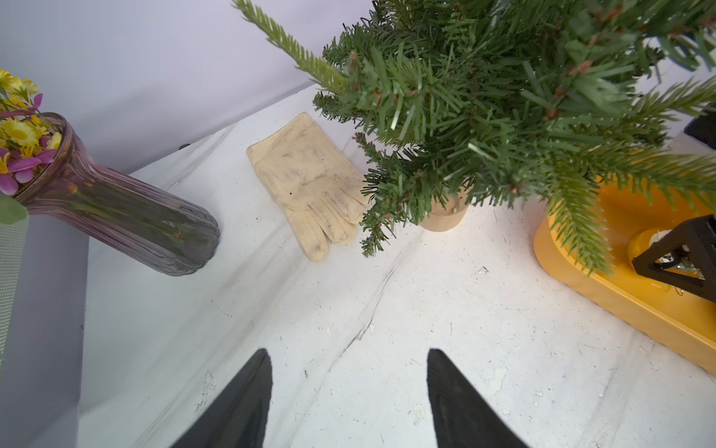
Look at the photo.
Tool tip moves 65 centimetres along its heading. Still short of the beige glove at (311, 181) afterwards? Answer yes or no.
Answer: No
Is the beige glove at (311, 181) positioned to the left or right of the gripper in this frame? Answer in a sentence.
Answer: To bring the tool in line with the beige glove at (311, 181), nudge it left.
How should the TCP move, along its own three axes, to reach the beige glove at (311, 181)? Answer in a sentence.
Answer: The TCP reaches the beige glove at (311, 181) after a tool-frame translation of 6.6 centimetres to the left, 4.3 centimetres down and 33.0 centimetres forward.
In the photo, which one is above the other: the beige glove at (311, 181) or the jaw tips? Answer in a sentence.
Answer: The beige glove at (311, 181) appears above the jaw tips in the photo.
